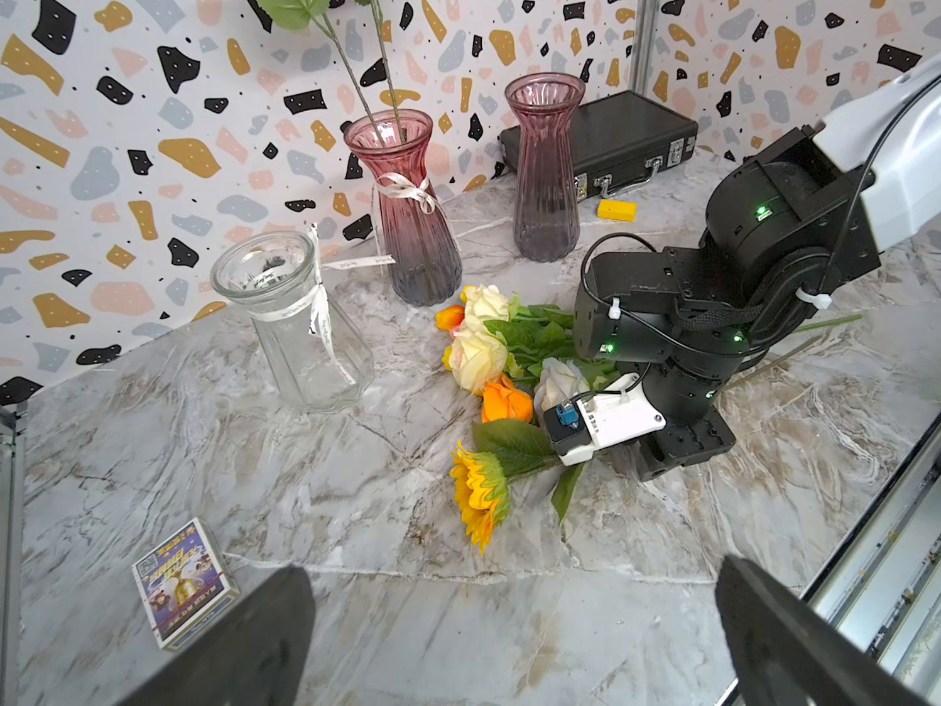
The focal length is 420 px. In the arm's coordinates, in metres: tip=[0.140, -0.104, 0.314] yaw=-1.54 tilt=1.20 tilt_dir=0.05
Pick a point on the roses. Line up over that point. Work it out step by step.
Roses: at (481, 350)
Where the gripper would land: (537, 703)
Offset right in the image ≈ -0.046 m
Offset up in the image ≈ 0.264 m
Image right, in the arm's axes = (cos(yaw), sin(yaw)) = (cos(-1.54), sin(-1.54)) = (0.031, -1.000)
Image up, in the arm's axes = (-sin(yaw), cos(yaw)) = (1.000, 0.031)
Move = offset right × image right + offset up × image up = -0.046 × (0.031, -1.000) + 0.264 × (1.000, 0.031) = (0.263, 0.054) m
Target = tip + move = (0.140, -0.104) + (0.263, 0.054) = (0.403, -0.050) m
Length of the move = √(0.263² + 0.054²) = 0.268 m
Lined up already (within 0.02 m)? 0.268 ≥ 0.02, so no
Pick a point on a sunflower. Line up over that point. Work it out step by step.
Sunflower: at (481, 494)
Where the gripper would land: (537, 703)
Offset right in the image ≈ -0.040 m
Offset up in the image ≈ 0.124 m
Image right, in the arm's axes = (cos(yaw), sin(yaw)) = (cos(-1.54), sin(-1.54)) = (0.031, -1.000)
Image up, in the arm's axes = (-sin(yaw), cos(yaw)) = (1.000, 0.031)
Move = offset right × image right + offset up × image up = -0.040 × (0.031, -1.000) + 0.124 × (1.000, 0.031) = (0.123, 0.044) m
Target = tip + move = (0.140, -0.104) + (0.123, 0.044) = (0.263, -0.060) m
Length of the move = √(0.123² + 0.044²) = 0.131 m
Lined up already (within 0.02 m)? 0.131 ≥ 0.02, so no
